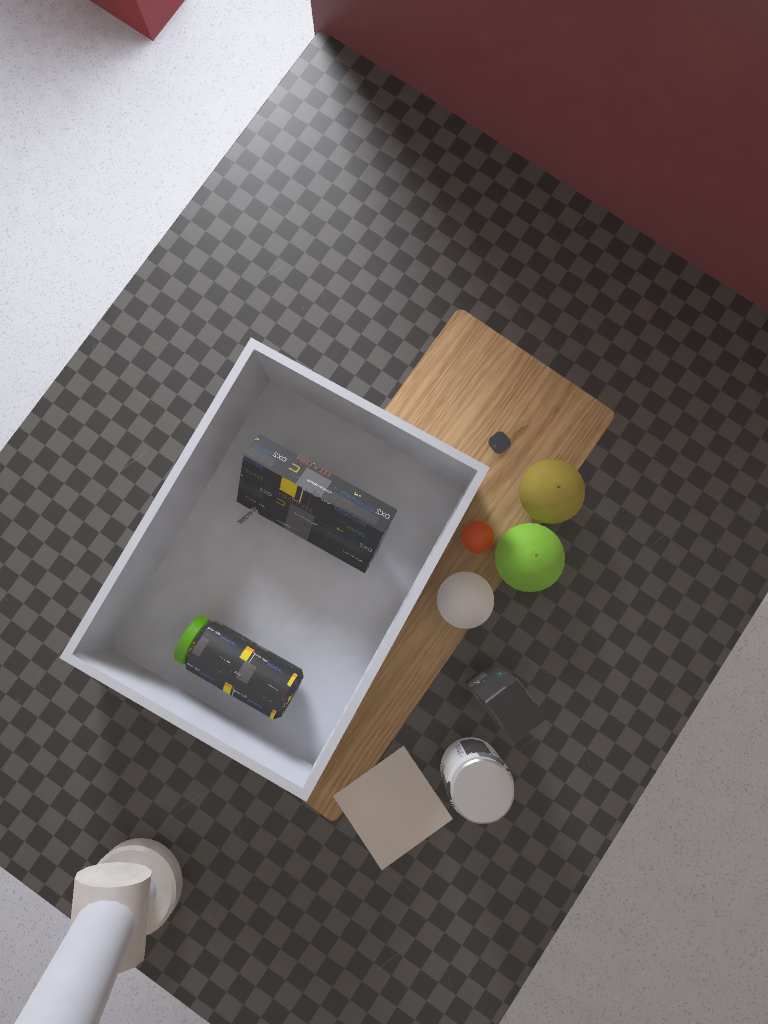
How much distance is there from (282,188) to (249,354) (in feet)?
0.953

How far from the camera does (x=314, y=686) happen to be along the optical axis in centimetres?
92.6

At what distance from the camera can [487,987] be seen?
0.890m

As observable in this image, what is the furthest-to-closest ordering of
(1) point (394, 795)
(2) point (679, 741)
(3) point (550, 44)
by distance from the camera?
1. (2) point (679, 741)
2. (1) point (394, 795)
3. (3) point (550, 44)

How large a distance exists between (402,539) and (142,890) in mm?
472

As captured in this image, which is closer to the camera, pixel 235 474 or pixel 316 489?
pixel 316 489

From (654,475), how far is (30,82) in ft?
6.015

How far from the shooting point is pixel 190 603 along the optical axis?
938mm

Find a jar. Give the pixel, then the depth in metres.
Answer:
(477, 780), 0.799 metres

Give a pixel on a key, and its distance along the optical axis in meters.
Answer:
(504,438), 0.962 meters

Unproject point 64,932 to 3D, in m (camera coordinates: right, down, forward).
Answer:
(-0.688, 0.905, 1.666)

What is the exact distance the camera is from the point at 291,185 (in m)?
1.007

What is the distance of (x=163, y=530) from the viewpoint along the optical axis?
88.8 cm

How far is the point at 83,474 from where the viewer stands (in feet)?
3.157

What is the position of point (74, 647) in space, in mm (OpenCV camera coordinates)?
(-326, 143, 817)

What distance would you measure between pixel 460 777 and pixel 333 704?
19.2 cm

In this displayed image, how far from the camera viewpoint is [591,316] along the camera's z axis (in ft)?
3.234

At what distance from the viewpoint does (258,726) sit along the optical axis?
0.921 m

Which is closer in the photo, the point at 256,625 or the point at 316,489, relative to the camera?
the point at 316,489
